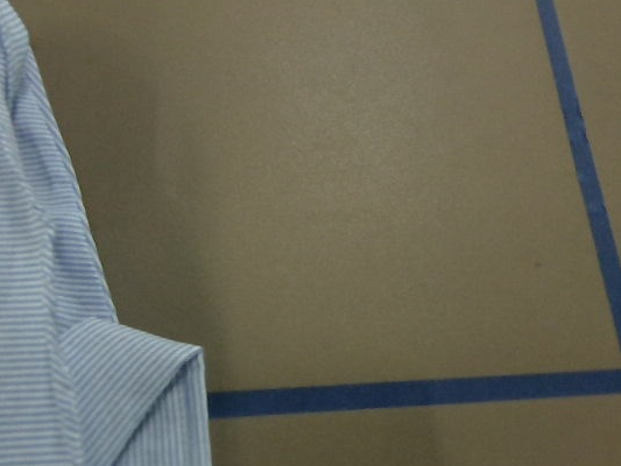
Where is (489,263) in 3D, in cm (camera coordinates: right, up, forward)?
(7.9, -1.4, 23.6)

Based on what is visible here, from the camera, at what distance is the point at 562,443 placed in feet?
0.69

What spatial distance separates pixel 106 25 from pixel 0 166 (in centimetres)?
8.9

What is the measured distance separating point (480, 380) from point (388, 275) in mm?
56

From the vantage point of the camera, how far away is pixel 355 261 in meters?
0.23

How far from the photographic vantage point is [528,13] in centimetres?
29.4

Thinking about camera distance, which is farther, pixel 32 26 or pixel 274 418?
pixel 32 26

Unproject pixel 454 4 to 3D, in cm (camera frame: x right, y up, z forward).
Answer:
(7.8, 12.3, 29.2)

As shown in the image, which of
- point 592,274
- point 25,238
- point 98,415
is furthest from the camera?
point 592,274

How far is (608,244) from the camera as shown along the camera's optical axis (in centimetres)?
24.5

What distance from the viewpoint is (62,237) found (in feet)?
0.70

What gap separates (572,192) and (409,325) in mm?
105

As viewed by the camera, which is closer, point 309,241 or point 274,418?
point 274,418

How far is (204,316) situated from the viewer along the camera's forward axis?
0.21 m

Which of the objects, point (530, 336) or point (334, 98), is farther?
point (334, 98)

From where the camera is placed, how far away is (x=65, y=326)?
202 mm

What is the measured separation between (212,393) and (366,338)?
64 millimetres

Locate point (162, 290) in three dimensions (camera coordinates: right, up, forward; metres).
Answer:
(-0.059, -0.023, 0.217)

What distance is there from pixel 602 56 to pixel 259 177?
19.8cm

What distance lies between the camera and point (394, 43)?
0.912ft

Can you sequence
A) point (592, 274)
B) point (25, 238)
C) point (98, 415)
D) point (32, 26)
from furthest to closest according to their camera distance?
point (32, 26), point (592, 274), point (25, 238), point (98, 415)

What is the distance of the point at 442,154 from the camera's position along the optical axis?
256mm

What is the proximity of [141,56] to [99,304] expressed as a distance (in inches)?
4.75
